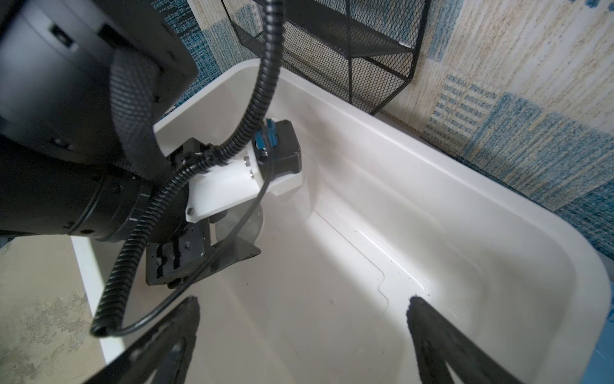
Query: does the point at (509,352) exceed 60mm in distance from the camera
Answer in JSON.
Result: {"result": true}
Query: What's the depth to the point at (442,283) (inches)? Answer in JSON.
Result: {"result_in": 9.2}
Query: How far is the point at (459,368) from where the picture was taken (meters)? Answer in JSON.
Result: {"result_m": 0.065}
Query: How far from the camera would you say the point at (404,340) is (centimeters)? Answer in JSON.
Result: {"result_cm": 24.2}
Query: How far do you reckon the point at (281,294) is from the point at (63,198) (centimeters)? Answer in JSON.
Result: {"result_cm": 23.8}
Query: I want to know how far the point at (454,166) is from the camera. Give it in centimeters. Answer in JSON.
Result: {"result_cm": 14.8}
